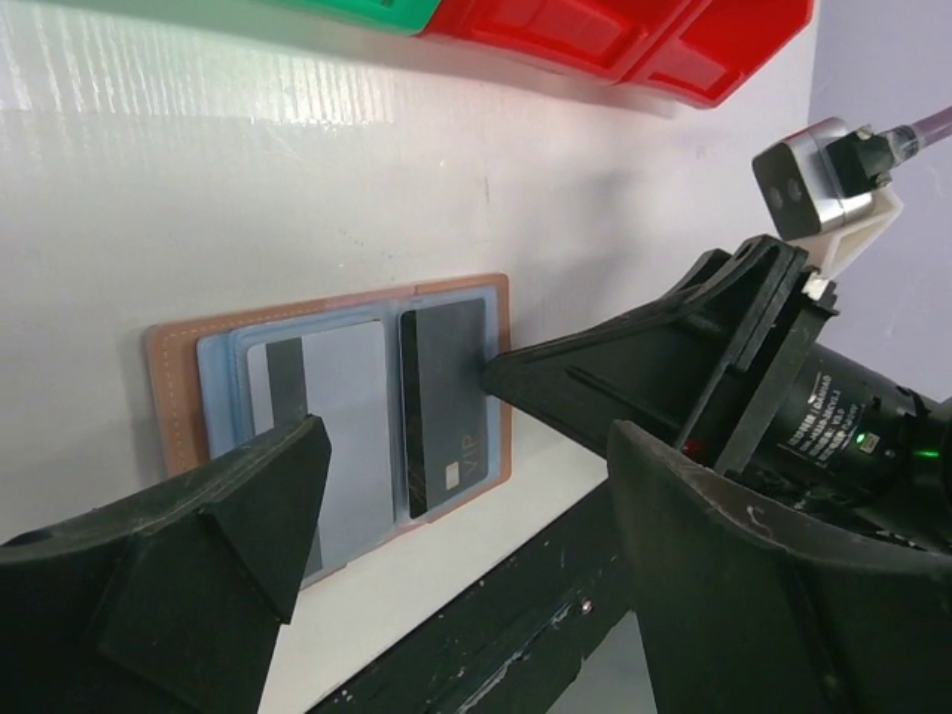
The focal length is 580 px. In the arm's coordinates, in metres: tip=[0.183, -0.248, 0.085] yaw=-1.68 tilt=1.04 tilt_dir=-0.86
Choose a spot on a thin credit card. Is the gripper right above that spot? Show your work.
Thin credit card: at (444, 335)
Where the gripper would land: (312, 381)
Offset right in the image ≈ 0.065 m
Offset up in the image ≈ 0.007 m
Image right, in the arm's axes = (cos(yaw), sin(yaw)) = (cos(-1.68), sin(-1.68)) = (-0.109, -0.994)
Image up, in the arm's axes = (-sin(yaw), cos(yaw)) = (0.994, -0.109)
Move = offset right × image right + offset up × image up = 0.065 × (-0.109, -0.994) + 0.007 × (0.994, -0.109) = (0.000, -0.065) m
Target = tip + move = (0.183, -0.248) + (0.000, -0.065) = (0.183, -0.313) m
Length of the move = √(0.000² + (-0.065)²) = 0.065 m
Lined up (within 0.02 m)? 0.065 ≥ 0.02, so no
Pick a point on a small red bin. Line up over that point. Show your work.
Small red bin: at (692, 51)
Where the gripper would land: (312, 381)
Offset right in the image ≈ 0.186 m
Offset up in the image ≈ 0.135 m
Image right, in the arm's axes = (cos(yaw), sin(yaw)) = (cos(-1.68), sin(-1.68)) = (-0.109, -0.994)
Image up, in the arm's axes = (-sin(yaw), cos(yaw)) = (0.994, -0.109)
Move = offset right × image right + offset up × image up = 0.186 × (-0.109, -0.994) + 0.135 × (0.994, -0.109) = (0.114, -0.200) m
Target = tip + move = (0.183, -0.248) + (0.114, -0.200) = (0.297, -0.448) m
Length of the move = √(0.114² + (-0.200)²) = 0.230 m
Lined up before moving (within 0.02 m)? 0.230 ≥ 0.02, so no
